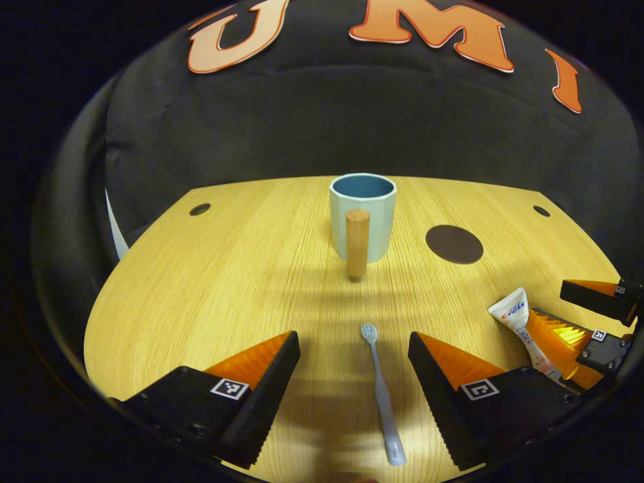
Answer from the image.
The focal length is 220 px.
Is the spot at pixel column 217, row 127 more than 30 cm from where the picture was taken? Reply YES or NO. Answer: YES.
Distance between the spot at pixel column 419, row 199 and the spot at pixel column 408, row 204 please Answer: Approximately 3.4 cm.
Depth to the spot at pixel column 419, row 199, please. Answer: Approximately 39.6 cm.
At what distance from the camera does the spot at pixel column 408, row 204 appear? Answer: Approximately 38.7 cm.
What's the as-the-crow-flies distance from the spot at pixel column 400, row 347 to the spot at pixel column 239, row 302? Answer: Approximately 20.0 cm.
